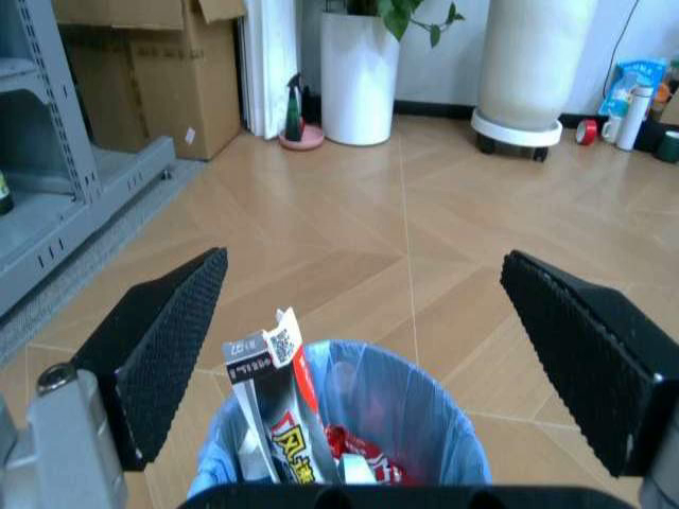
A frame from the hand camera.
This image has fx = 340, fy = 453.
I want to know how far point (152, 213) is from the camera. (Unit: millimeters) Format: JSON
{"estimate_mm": 1093}

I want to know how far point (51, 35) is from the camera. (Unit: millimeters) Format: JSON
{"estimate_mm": 785}

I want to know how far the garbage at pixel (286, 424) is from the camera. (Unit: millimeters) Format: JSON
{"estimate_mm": 284}

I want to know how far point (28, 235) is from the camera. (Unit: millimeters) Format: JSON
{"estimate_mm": 779}

